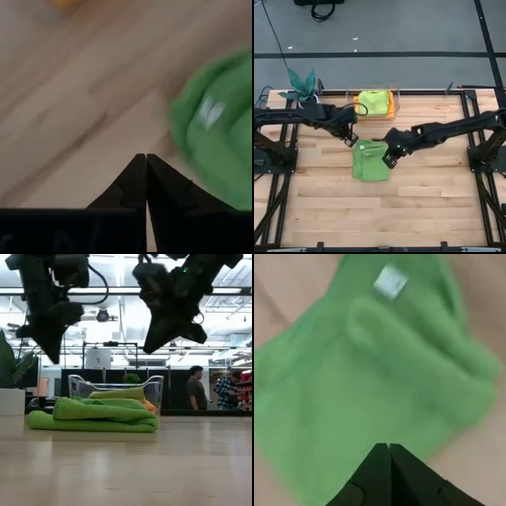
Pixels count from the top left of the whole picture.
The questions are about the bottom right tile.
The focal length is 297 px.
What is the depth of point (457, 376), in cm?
21.0
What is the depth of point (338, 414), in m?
0.243
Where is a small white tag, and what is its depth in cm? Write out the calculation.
Location: (391, 280)
Edges: (381, 296), (398, 270)
Size in pixels = √((398 - 381)² + (296 - 270)²) = 31 px
Real size ≈ 2.5 cm
Depth = focal length × real size / size in pixels = 297 × 2.5 / 31 = 24.0 cm
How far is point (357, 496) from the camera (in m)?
0.066
